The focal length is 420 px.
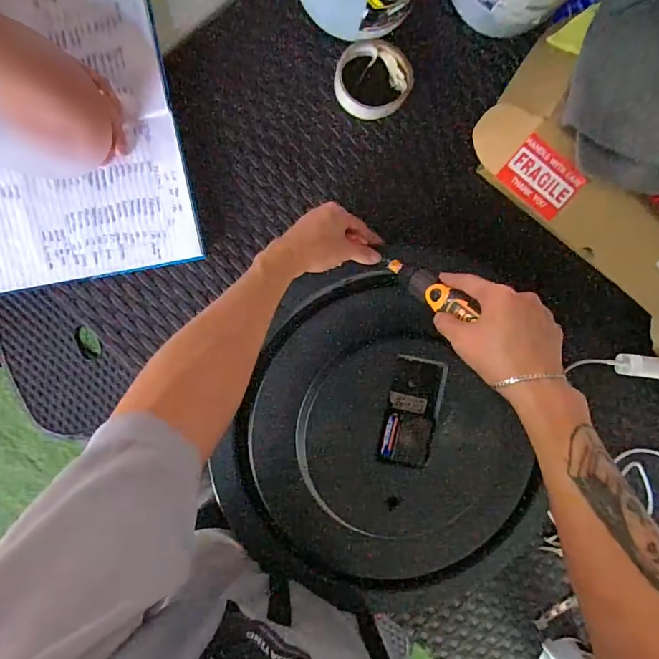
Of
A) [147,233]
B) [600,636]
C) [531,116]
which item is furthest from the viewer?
[147,233]

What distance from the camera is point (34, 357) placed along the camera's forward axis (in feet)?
2.348

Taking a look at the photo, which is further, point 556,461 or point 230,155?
point 230,155

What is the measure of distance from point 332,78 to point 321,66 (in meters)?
0.018

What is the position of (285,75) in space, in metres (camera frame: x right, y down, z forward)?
(-0.053, -0.303, 0.505)

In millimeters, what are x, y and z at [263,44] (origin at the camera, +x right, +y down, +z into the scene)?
(-78, -335, 498)

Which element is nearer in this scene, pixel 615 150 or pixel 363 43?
pixel 615 150

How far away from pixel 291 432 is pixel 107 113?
0.408m

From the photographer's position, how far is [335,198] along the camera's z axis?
52.2cm

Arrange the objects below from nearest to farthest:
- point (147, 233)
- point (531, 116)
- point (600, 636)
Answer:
point (600, 636) < point (531, 116) < point (147, 233)

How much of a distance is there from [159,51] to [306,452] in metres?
0.477

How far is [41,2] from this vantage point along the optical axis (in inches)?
17.51

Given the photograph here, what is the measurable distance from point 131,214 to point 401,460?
42.1 centimetres

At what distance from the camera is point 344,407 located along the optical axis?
508 mm

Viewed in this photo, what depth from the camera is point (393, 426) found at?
0.498m

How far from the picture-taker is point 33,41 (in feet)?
1.454

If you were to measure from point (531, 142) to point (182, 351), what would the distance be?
0.384 metres

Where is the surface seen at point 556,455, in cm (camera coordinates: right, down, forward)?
(16.1, 8.9, 30.1)

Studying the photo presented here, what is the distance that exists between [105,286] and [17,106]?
0.206m

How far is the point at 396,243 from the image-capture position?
527 millimetres

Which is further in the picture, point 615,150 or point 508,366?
point 615,150

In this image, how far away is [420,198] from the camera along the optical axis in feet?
1.748

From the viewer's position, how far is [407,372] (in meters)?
0.513
